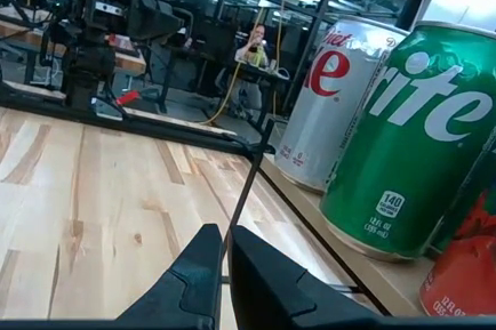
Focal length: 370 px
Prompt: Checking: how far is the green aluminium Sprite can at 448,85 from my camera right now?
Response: roughly 17.6 centimeters

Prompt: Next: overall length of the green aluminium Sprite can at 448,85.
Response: roughly 12.5 centimeters

